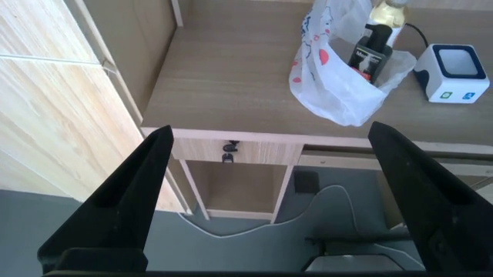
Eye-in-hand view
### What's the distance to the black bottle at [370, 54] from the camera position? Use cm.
45.2 cm

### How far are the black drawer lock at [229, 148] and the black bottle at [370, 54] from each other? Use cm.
30.5 cm

